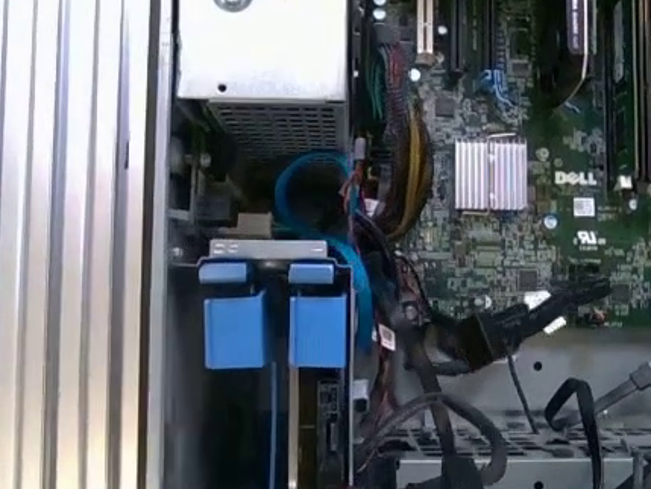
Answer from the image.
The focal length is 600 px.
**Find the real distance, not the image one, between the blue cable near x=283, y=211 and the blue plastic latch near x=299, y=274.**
8.0 centimetres

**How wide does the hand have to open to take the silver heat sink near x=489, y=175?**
4.3 centimetres

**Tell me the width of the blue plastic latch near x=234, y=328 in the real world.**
2.2 centimetres

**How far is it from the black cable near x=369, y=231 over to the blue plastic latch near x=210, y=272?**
9.2 centimetres

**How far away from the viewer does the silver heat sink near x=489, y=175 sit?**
36.0 centimetres

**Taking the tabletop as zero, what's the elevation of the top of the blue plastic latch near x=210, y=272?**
16.2 centimetres

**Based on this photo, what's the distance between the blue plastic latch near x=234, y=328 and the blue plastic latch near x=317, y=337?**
3.1 centimetres

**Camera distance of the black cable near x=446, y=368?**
35.5 centimetres

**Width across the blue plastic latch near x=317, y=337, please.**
2.1 centimetres

